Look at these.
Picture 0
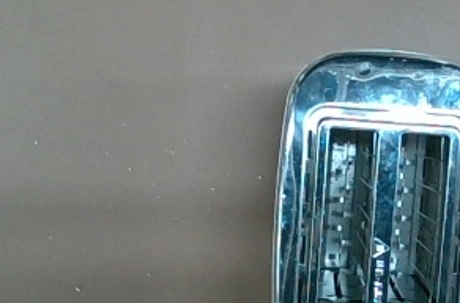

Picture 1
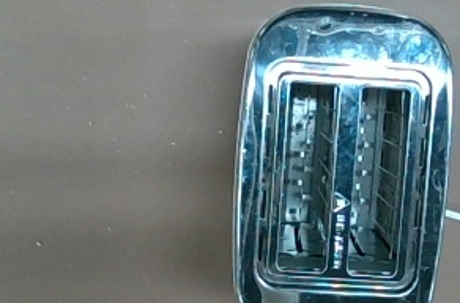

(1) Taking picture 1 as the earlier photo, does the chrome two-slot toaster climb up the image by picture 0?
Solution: No.
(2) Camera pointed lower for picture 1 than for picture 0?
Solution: Yes.
